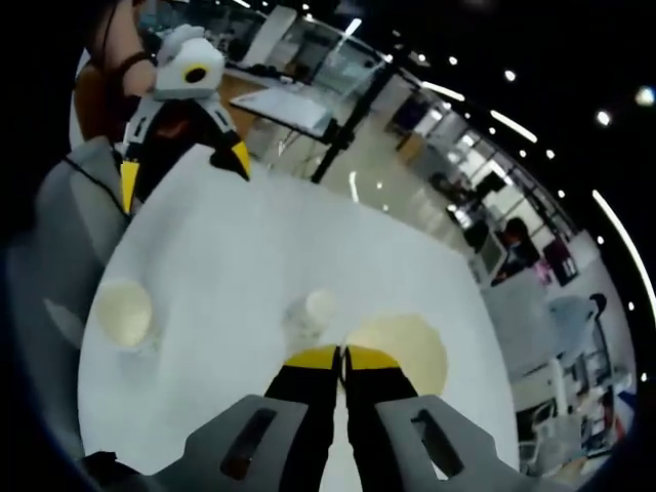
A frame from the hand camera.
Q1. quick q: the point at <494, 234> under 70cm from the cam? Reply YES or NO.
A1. NO

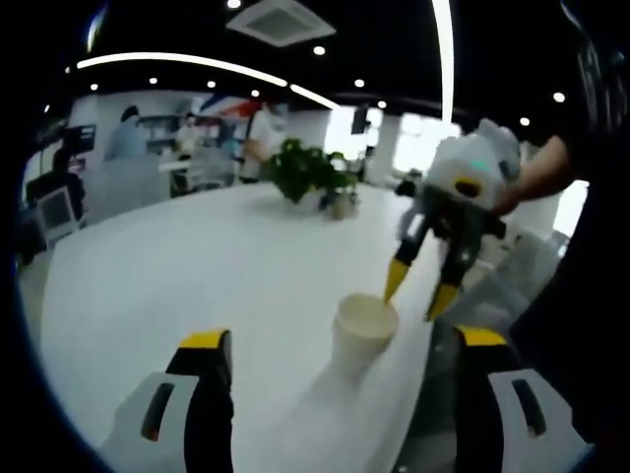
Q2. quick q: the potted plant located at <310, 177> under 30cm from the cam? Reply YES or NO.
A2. NO

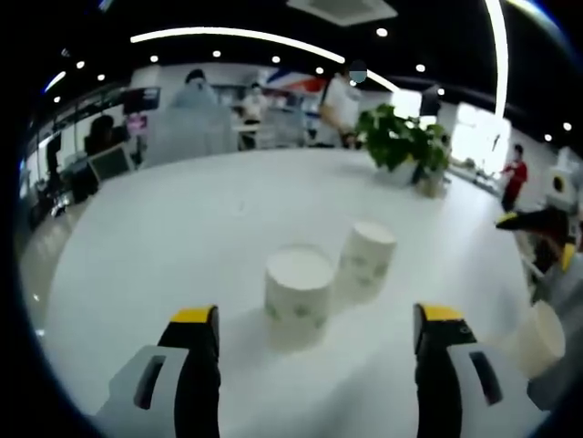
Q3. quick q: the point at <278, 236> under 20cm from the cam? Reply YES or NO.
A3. NO

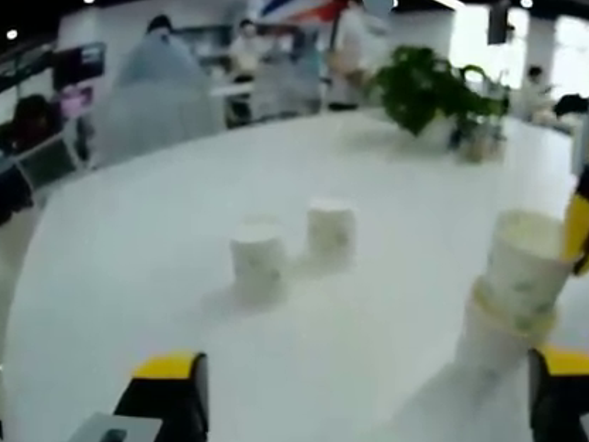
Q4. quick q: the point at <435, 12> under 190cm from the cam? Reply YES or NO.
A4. NO

